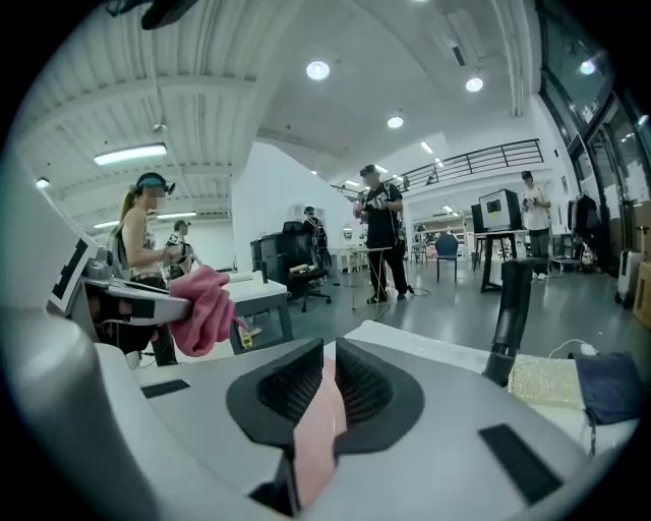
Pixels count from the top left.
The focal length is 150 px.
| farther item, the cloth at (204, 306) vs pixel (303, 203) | pixel (303, 203) |
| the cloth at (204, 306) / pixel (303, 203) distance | 386 centimetres |
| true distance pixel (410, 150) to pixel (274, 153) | 515 centimetres |
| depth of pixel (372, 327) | 37 centimetres |
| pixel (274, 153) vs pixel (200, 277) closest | pixel (200, 277) |
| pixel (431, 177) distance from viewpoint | 465 centimetres |
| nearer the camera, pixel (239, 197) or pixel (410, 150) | pixel (239, 197) |
